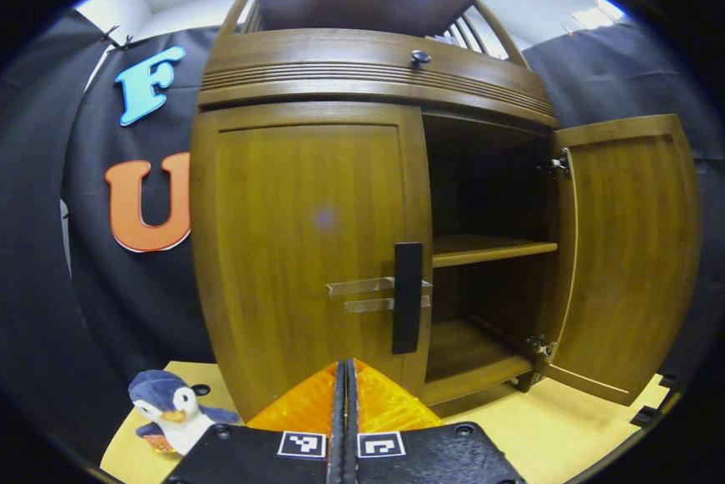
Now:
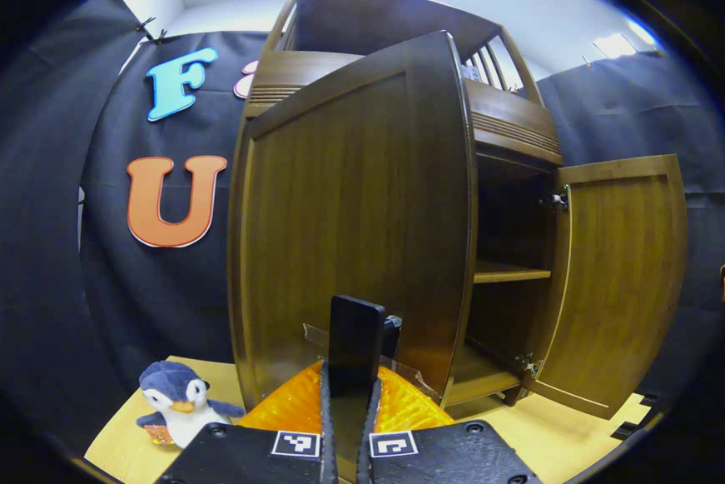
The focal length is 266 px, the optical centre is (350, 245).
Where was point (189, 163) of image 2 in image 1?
[165, 163]
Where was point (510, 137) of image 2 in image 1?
[500, 101]
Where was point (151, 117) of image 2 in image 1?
[123, 121]
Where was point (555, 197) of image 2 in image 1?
[554, 161]
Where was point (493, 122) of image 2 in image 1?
[480, 86]
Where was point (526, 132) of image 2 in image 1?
[516, 95]
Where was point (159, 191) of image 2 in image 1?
[138, 195]
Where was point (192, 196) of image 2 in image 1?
[172, 196]
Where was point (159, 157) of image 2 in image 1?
[135, 160]
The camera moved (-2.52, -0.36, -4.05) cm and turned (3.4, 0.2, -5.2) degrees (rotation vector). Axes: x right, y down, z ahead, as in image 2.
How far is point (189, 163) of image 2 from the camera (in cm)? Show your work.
Same point in image 1: (165, 163)
Lens distortion: too large to triangulate
Depth ≈ 60.9 cm
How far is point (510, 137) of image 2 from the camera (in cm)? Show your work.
Same point in image 1: (500, 101)
Lens distortion: too large to triangulate
Depth ≈ 34.2 cm
